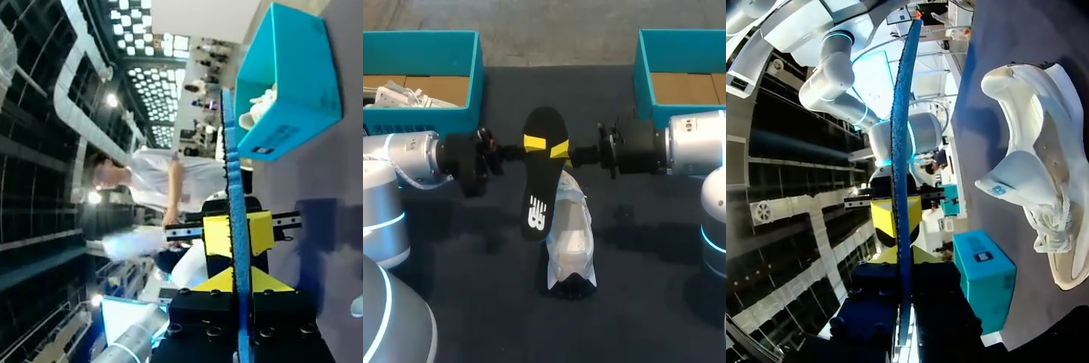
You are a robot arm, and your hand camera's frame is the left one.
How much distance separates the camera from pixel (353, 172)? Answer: 276 mm
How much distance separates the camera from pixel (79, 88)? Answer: 5734 mm
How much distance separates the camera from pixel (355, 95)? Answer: 268 mm
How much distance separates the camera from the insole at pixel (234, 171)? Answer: 102 mm
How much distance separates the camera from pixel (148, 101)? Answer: 8007 mm
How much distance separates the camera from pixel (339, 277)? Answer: 277 mm
